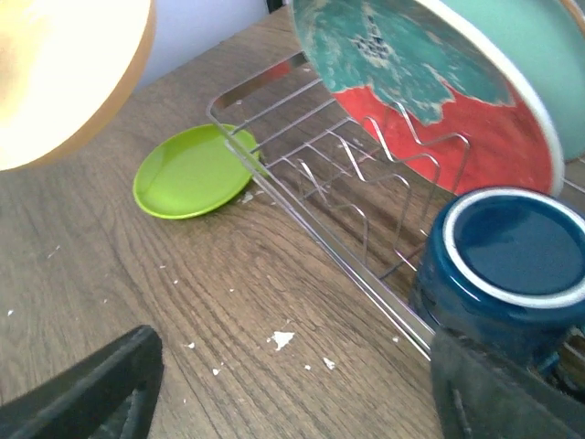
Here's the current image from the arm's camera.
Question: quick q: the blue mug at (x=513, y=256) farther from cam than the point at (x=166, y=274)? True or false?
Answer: false

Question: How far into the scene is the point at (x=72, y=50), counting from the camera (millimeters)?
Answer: I'd estimate 281 millimeters.

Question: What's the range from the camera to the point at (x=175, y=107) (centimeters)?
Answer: That's 53.5 centimeters.

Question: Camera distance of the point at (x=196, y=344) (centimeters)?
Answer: The point at (x=196, y=344) sits about 29.9 centimeters away.

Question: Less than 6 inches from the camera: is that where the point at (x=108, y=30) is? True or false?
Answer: false

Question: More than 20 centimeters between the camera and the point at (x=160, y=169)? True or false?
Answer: true

